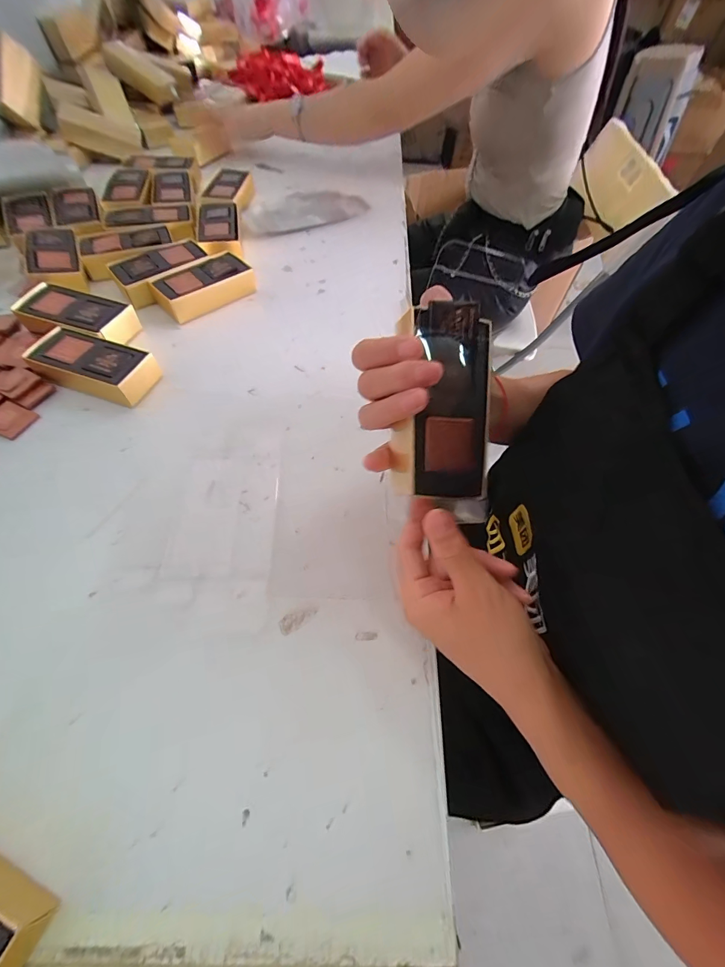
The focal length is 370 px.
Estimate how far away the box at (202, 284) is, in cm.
45.5
